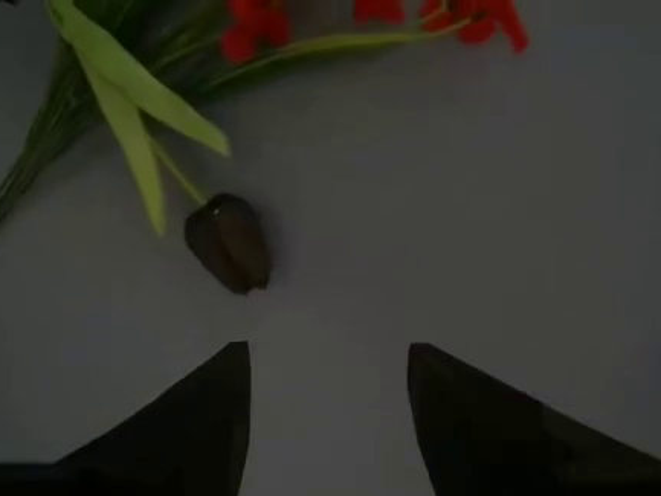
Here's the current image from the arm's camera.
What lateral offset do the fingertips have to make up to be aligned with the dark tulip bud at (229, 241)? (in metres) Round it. left: 0.04 metres
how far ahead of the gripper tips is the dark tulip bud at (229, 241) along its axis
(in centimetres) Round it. 11 centimetres
